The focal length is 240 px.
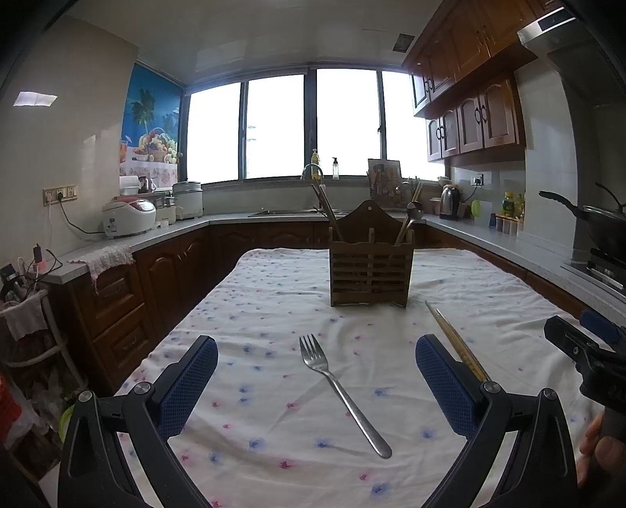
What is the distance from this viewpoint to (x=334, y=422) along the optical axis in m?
0.206

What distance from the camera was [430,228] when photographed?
1309 mm

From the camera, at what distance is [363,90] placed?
1.795 m

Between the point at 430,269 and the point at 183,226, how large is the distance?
135.5cm

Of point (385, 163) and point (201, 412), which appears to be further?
point (385, 163)

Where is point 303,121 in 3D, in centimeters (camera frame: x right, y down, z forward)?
(-11.2, -132.8, 192.4)

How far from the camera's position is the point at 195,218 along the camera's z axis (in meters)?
1.637

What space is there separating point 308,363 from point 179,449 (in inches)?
7.68

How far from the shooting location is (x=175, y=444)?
159 mm

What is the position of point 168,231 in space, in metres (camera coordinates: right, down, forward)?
(-0.808, -0.190, 1.137)

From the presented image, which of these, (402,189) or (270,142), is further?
(270,142)

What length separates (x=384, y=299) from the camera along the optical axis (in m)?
0.447

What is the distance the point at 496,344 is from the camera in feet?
0.957

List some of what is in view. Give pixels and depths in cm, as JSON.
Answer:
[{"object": "wooden holder", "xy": [371, 270], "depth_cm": 43.1}, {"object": "white flowered cloth", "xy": [250, 414], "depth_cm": 21.3}, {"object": "bench", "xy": [274, 297], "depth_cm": 48.7}, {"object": "metal fork", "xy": [339, 391], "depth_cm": 24.8}]

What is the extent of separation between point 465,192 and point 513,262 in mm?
1419

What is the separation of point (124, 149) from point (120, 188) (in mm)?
359

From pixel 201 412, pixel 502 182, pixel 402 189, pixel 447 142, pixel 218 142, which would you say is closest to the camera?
pixel 201 412

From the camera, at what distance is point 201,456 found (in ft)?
0.503
